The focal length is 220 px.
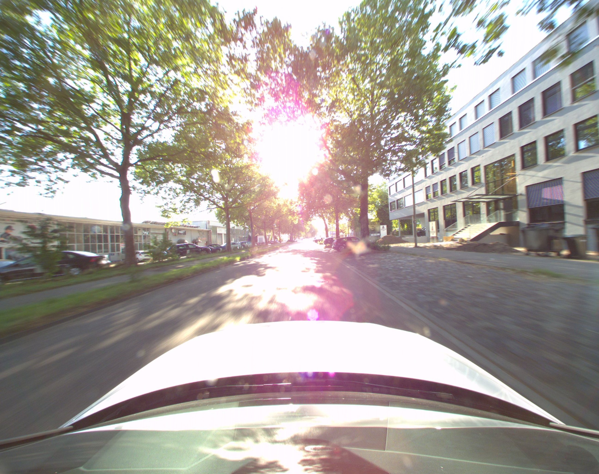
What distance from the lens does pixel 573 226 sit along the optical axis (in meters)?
15.1

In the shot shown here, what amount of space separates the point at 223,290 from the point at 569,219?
22.3 metres

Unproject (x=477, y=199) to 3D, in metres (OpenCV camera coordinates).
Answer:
(16.95, -3.46, 21.87)

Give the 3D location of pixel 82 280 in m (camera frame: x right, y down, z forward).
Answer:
(-8.98, 1.81, 9.11)

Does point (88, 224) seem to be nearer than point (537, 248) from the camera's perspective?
No

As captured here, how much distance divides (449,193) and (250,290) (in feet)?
96.9

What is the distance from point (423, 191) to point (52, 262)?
38404 millimetres

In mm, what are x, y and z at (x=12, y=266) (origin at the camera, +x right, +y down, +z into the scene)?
(-13746, 1425, 10587)

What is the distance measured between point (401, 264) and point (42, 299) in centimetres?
1238

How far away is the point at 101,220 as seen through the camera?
1043 inches

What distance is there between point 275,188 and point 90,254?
2219cm

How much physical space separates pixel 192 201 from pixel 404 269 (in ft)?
86.2

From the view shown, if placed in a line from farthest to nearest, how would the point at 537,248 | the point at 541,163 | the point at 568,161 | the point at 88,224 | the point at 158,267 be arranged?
1. the point at 88,224
2. the point at 541,163
3. the point at 568,161
4. the point at 158,267
5. the point at 537,248

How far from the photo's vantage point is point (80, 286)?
8.24 meters

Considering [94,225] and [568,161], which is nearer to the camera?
[568,161]

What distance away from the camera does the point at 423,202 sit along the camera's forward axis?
3387 cm

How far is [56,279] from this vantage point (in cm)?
967

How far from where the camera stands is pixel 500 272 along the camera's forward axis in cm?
711

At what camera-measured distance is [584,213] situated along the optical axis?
1447 centimetres

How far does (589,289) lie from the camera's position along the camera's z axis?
4742mm

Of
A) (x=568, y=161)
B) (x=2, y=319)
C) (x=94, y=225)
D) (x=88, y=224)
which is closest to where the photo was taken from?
(x=2, y=319)

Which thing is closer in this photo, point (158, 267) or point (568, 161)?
point (158, 267)

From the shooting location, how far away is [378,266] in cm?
1022
